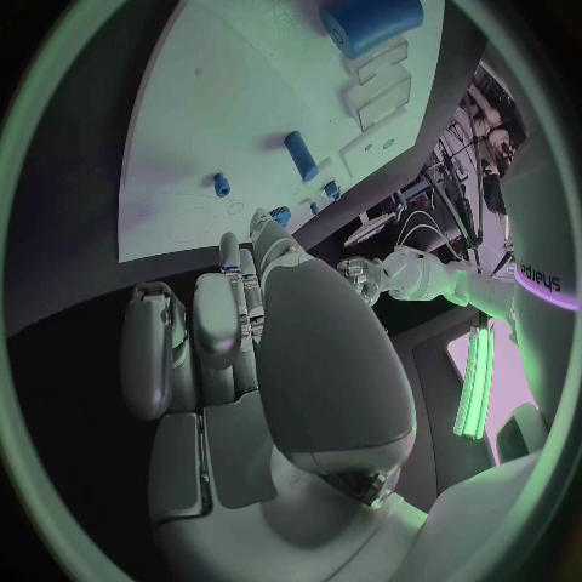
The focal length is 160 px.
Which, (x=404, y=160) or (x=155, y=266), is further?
(x=404, y=160)

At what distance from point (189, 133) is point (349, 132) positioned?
18.3 cm

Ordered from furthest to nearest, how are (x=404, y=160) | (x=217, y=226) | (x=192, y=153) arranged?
(x=404, y=160) > (x=217, y=226) > (x=192, y=153)

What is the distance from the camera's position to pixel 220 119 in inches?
3.45

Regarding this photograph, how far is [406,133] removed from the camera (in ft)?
0.62

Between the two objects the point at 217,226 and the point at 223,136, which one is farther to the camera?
the point at 217,226

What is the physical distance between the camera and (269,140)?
0.417ft

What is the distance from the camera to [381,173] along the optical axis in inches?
13.22

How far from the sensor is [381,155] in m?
0.23

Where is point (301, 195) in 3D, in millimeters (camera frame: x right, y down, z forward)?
(26, -132, 265)

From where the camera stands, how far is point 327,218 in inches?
19.49

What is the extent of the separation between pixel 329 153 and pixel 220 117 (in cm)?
15.4

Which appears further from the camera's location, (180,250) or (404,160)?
(404,160)

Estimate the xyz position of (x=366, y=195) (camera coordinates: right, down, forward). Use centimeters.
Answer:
(25.9, -24.4, 45.4)

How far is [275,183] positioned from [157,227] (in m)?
0.15

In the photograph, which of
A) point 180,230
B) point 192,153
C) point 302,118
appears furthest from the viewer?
point 180,230

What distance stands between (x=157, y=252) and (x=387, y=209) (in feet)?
6.06

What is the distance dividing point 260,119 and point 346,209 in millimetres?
457

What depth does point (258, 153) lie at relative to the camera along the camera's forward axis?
13.6 cm

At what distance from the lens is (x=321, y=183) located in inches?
9.56

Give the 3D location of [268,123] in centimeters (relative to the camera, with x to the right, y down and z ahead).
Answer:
(-1.5, -11.4, 11.1)

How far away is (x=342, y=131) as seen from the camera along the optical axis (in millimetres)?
155

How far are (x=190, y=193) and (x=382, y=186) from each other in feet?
1.75
